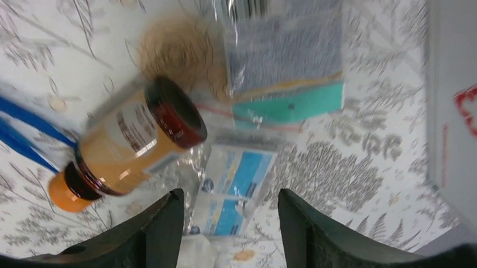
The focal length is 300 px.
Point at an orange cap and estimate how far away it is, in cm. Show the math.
Position in the image: (66, 200)
Edges: (51, 179), (81, 210)
Apparent size = √((81 − 51)² + (210 − 179)²) = 43 px
Real size ≈ 2.6 cm
Distance = focal length × real size / apparent size = 300 × 2.6 / 43 = 18.1 cm
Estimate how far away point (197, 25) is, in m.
0.16
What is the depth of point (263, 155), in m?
0.22
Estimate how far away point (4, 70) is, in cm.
16.0
